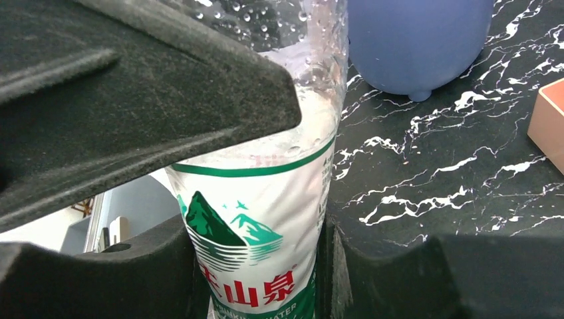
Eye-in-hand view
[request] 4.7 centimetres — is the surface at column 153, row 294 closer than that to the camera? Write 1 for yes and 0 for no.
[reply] 0
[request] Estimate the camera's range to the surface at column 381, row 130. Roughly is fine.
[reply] I'd say 48 centimetres.
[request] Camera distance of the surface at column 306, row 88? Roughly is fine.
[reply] 6 centimetres, roughly.
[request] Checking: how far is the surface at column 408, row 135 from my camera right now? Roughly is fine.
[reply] The camera is 45 centimetres from the surface at column 408, row 135.
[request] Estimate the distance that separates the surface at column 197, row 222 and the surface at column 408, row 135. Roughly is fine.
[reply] Somewhere around 44 centimetres.
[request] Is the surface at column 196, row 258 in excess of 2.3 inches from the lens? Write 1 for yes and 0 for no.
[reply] 1
